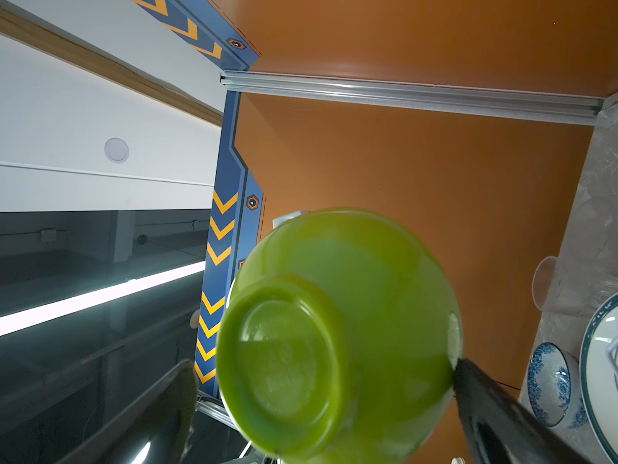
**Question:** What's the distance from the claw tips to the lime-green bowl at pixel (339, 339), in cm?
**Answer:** 2.9

